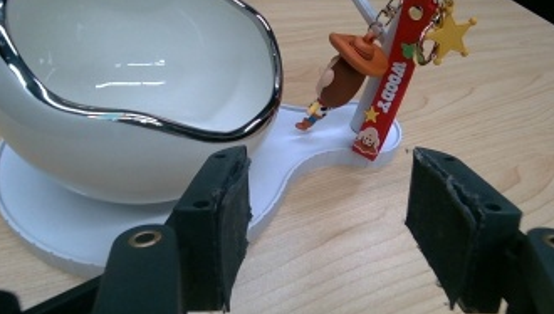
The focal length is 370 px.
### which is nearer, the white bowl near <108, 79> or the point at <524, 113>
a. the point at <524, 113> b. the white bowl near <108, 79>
b.

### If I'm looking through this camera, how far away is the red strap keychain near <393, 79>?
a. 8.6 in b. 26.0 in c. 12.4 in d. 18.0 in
a.

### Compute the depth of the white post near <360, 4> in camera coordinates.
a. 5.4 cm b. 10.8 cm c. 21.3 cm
c.

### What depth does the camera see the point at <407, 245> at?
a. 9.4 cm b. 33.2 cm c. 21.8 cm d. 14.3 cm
c.

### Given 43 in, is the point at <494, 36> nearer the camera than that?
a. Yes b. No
a.

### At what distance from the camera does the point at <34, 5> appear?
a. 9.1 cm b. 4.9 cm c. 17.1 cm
c.

